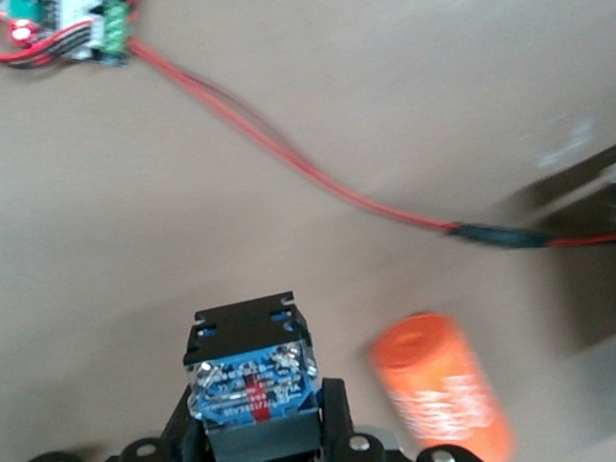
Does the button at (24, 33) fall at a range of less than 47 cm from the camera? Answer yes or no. yes
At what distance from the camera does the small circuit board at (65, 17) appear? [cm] around 20.6 cm
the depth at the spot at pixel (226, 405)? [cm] around 12.9 cm
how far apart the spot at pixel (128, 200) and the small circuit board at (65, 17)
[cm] around 8.7 cm
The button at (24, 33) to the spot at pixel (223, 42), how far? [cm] around 8.8 cm
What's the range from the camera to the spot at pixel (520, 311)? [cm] around 29.0 cm
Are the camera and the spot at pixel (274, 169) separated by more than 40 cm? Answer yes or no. no
